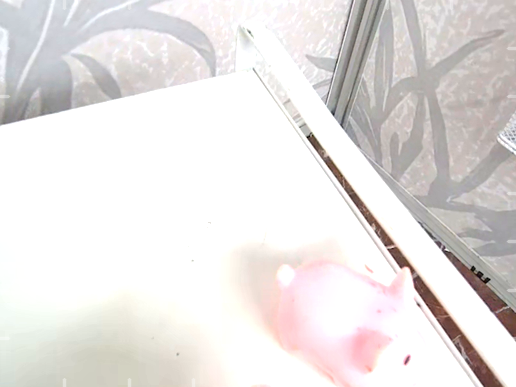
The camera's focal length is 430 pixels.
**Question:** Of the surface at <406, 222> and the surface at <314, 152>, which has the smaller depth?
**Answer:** Of the surface at <314, 152> and the surface at <406, 222>, the one nearer the lens is the surface at <406, 222>.

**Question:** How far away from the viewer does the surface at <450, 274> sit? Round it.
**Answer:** The distance from the camera to the surface at <450, 274> comes out to 13 centimeters.

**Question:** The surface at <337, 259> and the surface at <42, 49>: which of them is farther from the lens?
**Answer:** Given the surface at <337, 259> and the surface at <42, 49>, the farther one from the lens is the surface at <42, 49>.

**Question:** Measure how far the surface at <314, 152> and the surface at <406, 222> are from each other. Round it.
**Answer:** The distance of the surface at <314, 152> from the surface at <406, 222> is about 6 centimeters.

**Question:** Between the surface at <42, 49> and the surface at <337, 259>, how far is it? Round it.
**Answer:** The distance from the surface at <337, 259> to the surface at <42, 49> is 36 centimeters.

